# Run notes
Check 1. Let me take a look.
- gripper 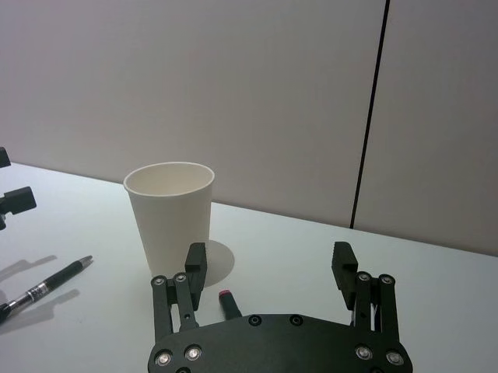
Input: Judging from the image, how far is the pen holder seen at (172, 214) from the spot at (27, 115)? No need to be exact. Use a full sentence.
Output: The spot at (27, 115) lies at a distance from the pen holder seen at (172, 214) of about 517 millimeters.
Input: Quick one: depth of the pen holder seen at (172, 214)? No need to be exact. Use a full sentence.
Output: The pen holder seen at (172, 214) sits 280 millimeters from the camera.
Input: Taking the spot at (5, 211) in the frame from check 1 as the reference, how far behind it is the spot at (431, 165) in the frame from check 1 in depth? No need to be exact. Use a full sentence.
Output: Behind the spot at (5, 211) in the frame from check 1, at a greater camera distance, sits the spot at (431, 165) in the frame from check 1, by 129 millimeters.
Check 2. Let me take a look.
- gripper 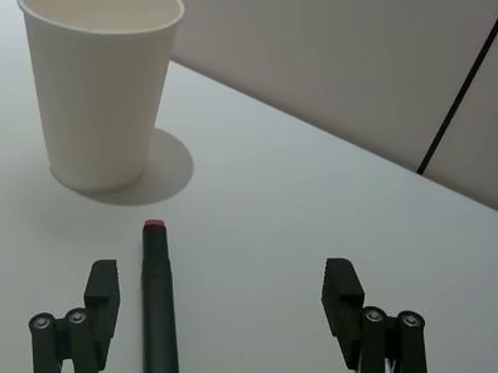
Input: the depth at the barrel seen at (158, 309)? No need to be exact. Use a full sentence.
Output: The barrel seen at (158, 309) has a depth from the camera of 238 millimeters.
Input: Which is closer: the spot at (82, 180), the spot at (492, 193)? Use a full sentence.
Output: Of the spot at (82, 180) and the spot at (492, 193), the camera is closer to the spot at (82, 180).
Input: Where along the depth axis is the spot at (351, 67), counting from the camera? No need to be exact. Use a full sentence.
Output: The spot at (351, 67) is at a depth of 392 millimeters.
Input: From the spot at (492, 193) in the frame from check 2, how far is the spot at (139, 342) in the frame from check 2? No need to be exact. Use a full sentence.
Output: The 3D distance between the spot at (492, 193) in the frame from check 2 and the spot at (139, 342) in the frame from check 2 comes to 285 millimeters.
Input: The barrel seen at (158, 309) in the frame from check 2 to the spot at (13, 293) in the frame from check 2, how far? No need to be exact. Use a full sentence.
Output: In the real scene, the barrel seen at (158, 309) in the frame from check 2 and the spot at (13, 293) in the frame from check 2 are separated by 74 millimeters, point to point.
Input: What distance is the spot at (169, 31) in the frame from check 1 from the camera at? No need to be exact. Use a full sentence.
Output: Measured from the camera, the spot at (169, 31) in the frame from check 1 is 427 millimeters away.
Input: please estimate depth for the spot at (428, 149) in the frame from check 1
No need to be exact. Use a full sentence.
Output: The scene depth at the spot at (428, 149) in the frame from check 1 is 367 millimeters.
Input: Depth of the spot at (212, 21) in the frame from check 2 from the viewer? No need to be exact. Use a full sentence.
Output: Measured from the camera, the spot at (212, 21) in the frame from check 2 is 433 millimeters away.
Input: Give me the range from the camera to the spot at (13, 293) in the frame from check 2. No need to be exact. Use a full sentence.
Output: The estimated depth of the spot at (13, 293) in the frame from check 2 from the camera is 238 millimeters.
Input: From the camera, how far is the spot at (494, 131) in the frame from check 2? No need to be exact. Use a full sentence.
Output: Along the camera's viewing axis, the spot at (494, 131) in the frame from check 2 is 364 millimeters out.
